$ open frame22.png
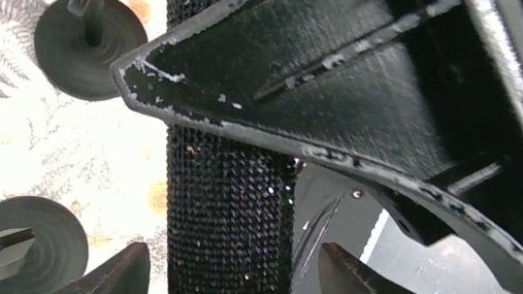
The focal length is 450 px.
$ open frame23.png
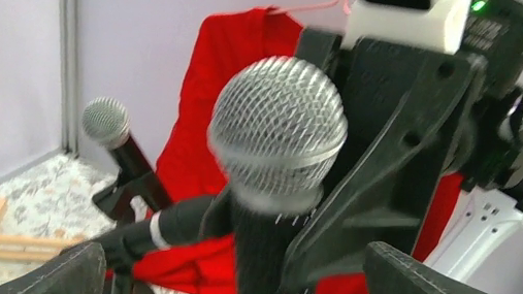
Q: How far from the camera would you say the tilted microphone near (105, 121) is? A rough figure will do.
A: It's about 47 centimetres away.
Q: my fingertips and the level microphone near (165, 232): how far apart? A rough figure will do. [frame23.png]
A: That's about 27 centimetres.
